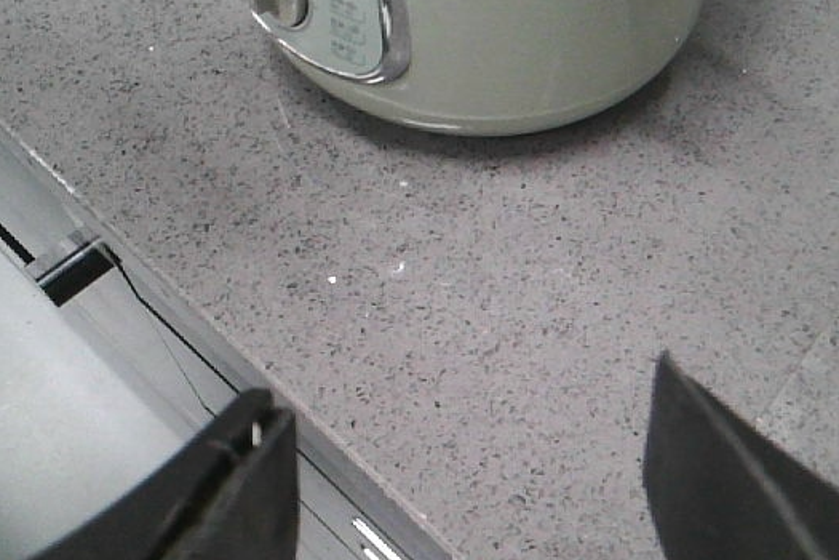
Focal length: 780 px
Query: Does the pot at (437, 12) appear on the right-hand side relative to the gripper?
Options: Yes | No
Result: No
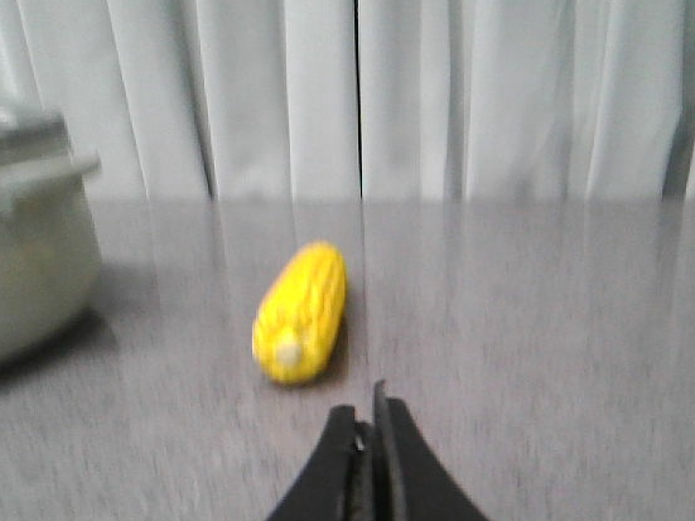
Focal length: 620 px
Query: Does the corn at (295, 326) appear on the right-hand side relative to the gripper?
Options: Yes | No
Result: No
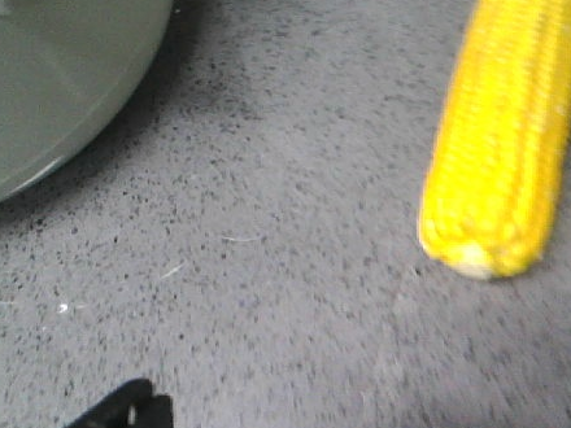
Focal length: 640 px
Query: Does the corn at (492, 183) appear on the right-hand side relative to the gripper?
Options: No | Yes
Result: Yes
